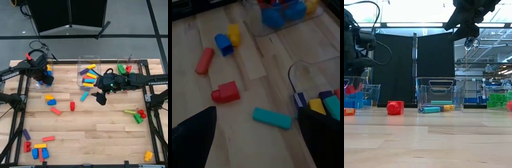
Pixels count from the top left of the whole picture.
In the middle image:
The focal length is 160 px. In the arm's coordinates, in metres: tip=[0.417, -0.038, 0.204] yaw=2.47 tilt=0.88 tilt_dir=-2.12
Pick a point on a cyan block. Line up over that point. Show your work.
Cyan block: pixel (272, 118)
Spot straight below the gripper: (265, 150)
Error right in the image ≈ 0.016 m
Error up in the image ≈ 0.059 m
Image right, in the arm's axes = (cos(yaw), sin(yaw)) = (cos(2.47), sin(2.47)) = (-0.783, 0.622)
Image up, in the arm's axes = (-sin(yaw), cos(yaw)) = (-0.622, -0.783)
Move = error right · image right + error up · image up = 0.016 · (-0.783, 0.622) + 0.059 · (-0.622, -0.783) = (-0.049, -0.036) m
Target = tip + move = (0.417, -0.038) + (-0.049, -0.036) = (0.368, -0.074) m
Length of the move = √((-0.049)² + (-0.036)²) = 0.061 m
Lined up to begin with (within 0.02 m)? 0.061 ≥ 0.02, so no
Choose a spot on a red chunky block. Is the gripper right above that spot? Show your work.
Red chunky block: pixel (227, 92)
Spot straight below the gripper: (265, 150)
Error right in the image ≈ -0.073 m
Error up in the image ≈ 0.113 m
Image right, in the arm's axes = (cos(yaw), sin(yaw)) = (cos(2.47), sin(2.47)) = (-0.783, 0.622)
Image up, in the arm's axes = (-sin(yaw), cos(yaw)) = (-0.622, -0.783)
Move = error right · image right + error up · image up = -0.073 · (-0.783, 0.622) + 0.113 · (-0.622, -0.783) = (-0.013, -0.134) m
Target = tip + move = (0.417, -0.038) + (-0.013, -0.134) = (0.404, -0.172) m
Length of the move = √((-0.013)² + (-0.134)²) = 0.135 m
Lined up (within 0.02 m)? 0.135 ≥ 0.02, so no
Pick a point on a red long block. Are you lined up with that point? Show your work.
Red long block: pixel (204, 61)
Spot straight below the gripper: (265, 150)
Error right in the image ≈ -0.139 m
Error up in the image ≈ 0.213 m
Image right, in the arm's axes = (cos(yaw), sin(yaw)) = (cos(2.47), sin(2.47)) = (-0.783, 0.622)
Image up, in the arm's axes = (-sin(yaw), cos(yaw)) = (-0.622, -0.783)
Move = error right · image right + error up · image up = -0.139 · (-0.783, 0.622) + 0.213 · (-0.622, -0.783) = (-0.024, -0.253) m
Target = tip + move = (0.417, -0.038) + (-0.024, -0.253) = (0.393, -0.291) m
Length of the move = √((-0.024)² + (-0.253)²) = 0.254 m
Lined up (within 0.02 m)? 0.254 ≥ 0.02, so no
